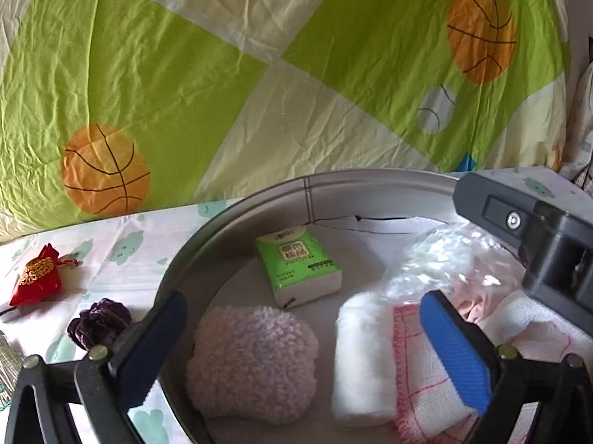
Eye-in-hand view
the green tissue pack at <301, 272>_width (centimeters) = 4.8
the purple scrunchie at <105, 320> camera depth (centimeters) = 17.3
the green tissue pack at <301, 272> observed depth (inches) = 7.7
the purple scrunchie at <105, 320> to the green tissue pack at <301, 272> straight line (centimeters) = 16.6
